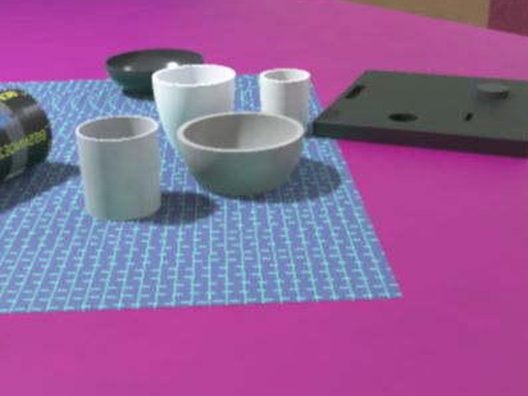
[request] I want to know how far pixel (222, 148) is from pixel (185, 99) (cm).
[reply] 5.6
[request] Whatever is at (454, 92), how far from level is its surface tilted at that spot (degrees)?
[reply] 0
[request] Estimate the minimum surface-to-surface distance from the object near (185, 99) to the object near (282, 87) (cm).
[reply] 3.1
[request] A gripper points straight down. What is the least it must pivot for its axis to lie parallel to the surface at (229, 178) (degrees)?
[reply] 22
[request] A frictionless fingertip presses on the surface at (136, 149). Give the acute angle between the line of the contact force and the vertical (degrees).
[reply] 89
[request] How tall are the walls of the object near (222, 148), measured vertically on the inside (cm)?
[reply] 3.5
